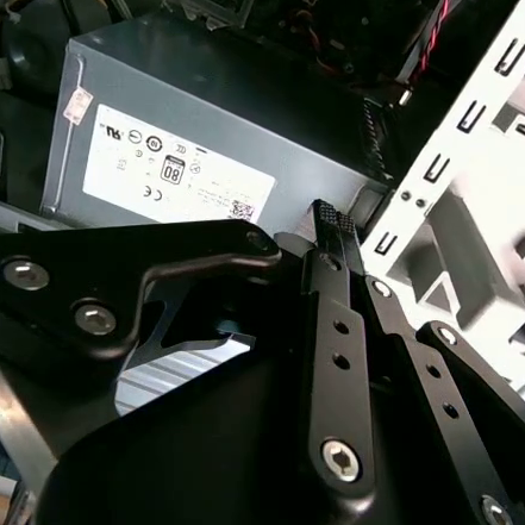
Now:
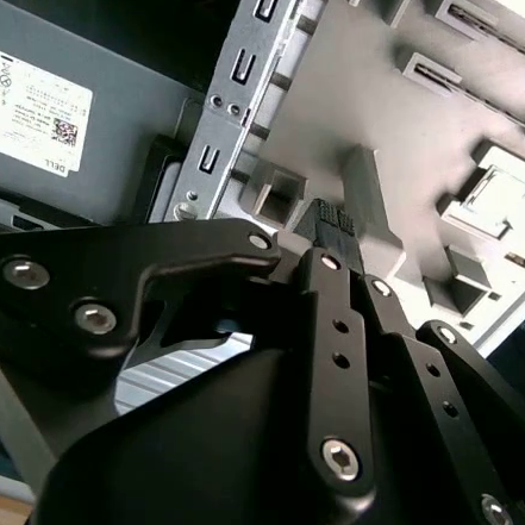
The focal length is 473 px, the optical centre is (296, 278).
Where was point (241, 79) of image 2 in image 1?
[431, 178]
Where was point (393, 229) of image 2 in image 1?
hidden
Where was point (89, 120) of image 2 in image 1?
[267, 203]
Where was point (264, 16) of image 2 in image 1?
[465, 127]
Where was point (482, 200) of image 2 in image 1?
out of view
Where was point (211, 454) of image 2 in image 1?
on the gripper
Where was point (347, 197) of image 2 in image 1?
[444, 245]
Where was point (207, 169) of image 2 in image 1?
[382, 251]
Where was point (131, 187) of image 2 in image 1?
hidden
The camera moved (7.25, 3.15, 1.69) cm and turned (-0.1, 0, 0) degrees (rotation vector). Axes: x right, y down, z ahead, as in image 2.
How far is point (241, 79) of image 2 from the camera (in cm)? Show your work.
In image 1: (431, 178)
Lens distortion: small
Without the rotation = (431, 178) rotated by (0.1, 0, 0) degrees = (431, 177)
Shift in x = 431 - 241 = 190 px
Pixels from centre = 431 - 296 = 135 px
Depth = (focal length * move right - pixels from centre * move ahead) / shift = (473 * 7.25 - 135 * 1.69) / 190 = (3429.25 - 228.15) / 190 = 3201.1 / 190 = 16.8 cm
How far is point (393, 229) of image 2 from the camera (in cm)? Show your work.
In image 1: hidden, so can't triangulate
Depth: about 38.6 cm
